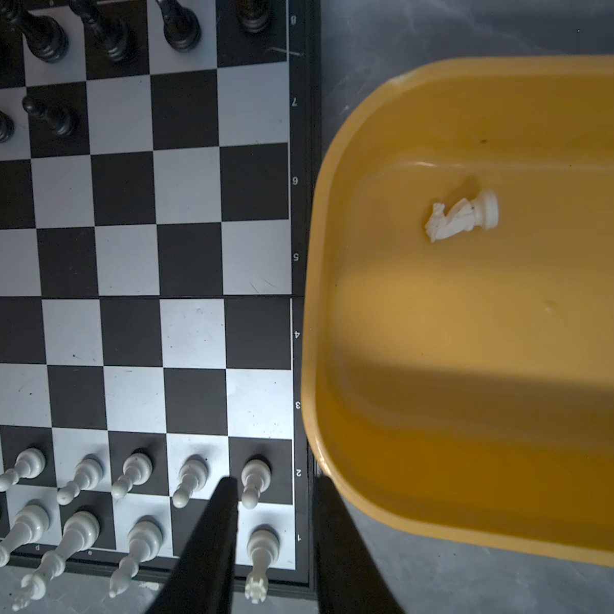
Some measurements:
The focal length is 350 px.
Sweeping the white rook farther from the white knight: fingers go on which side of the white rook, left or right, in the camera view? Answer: right
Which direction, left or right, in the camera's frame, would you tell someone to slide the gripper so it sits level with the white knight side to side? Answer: right
